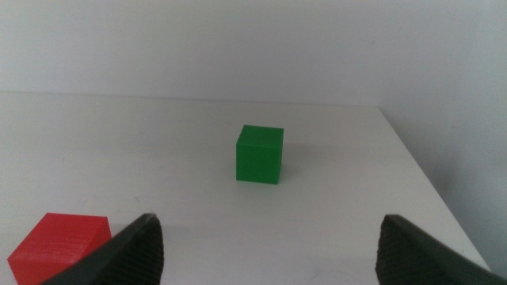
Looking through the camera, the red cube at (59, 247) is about 27 cm away.
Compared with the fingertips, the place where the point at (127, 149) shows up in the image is higher.
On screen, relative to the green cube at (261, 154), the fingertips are lower.
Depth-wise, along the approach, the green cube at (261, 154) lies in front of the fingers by 28 cm.
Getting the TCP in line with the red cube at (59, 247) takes 15 cm to the left and 9 cm down.
